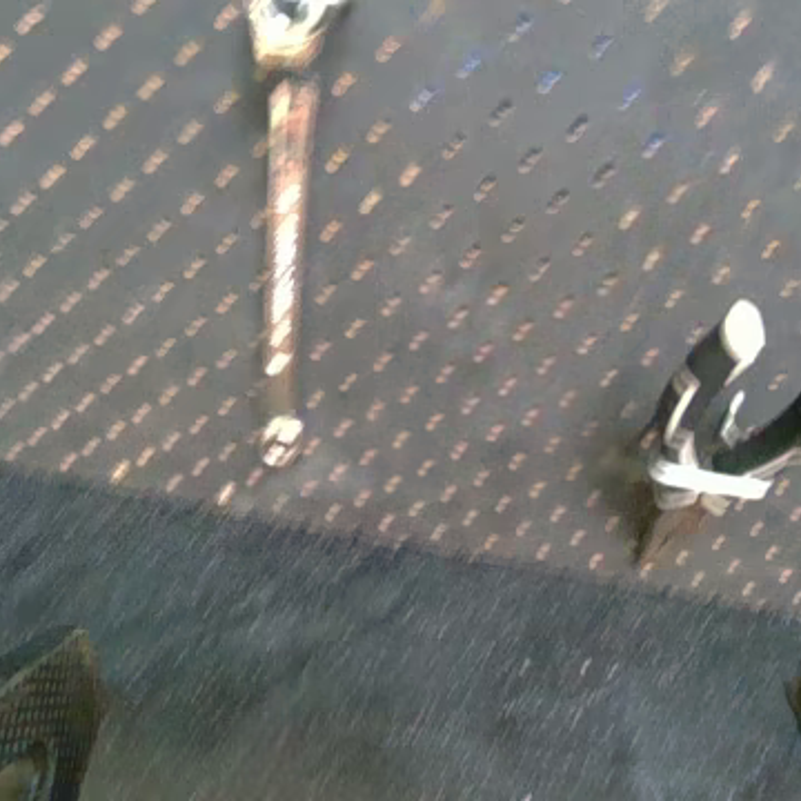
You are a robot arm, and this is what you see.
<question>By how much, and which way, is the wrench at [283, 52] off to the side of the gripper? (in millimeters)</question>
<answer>left by 56mm</answer>
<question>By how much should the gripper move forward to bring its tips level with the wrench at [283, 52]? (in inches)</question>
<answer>6.7in</answer>
